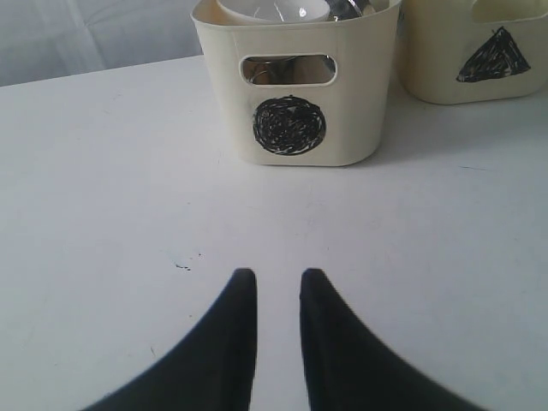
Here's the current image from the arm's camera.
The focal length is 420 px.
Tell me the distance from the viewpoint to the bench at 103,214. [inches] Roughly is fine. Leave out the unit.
16

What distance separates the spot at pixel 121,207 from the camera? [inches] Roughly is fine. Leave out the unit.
16

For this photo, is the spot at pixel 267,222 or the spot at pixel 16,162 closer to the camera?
spot at pixel 267,222

